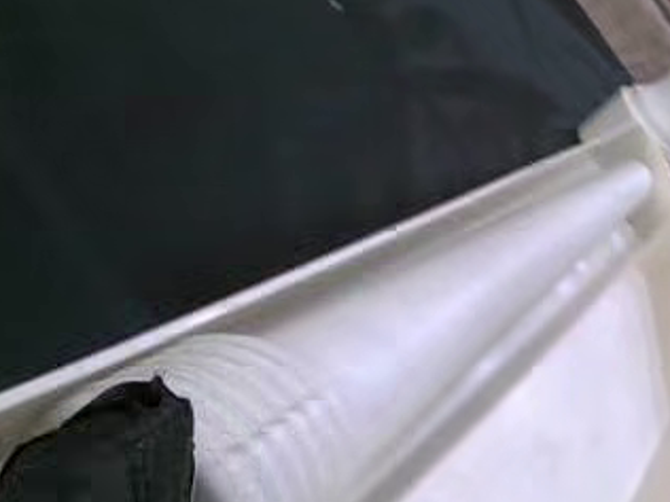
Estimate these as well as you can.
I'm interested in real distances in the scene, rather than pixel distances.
<question>Let me check the distance from point (7, 98) to point (306, 5).</question>
<answer>15.3 centimeters</answer>
<question>Let me know the depth of point (647, 119).</question>
<answer>45.3 centimeters</answer>
<question>I'm trying to figure out if point (306, 5) or point (153, 411) is closer to the camera. Which?</question>
<answer>point (153, 411)</answer>
<question>How far from the camera would you say point (266, 39) is?</question>
<answer>29.1 centimeters</answer>
<question>Let me know the depth of point (620, 498).</question>
<answer>25.1 centimeters</answer>
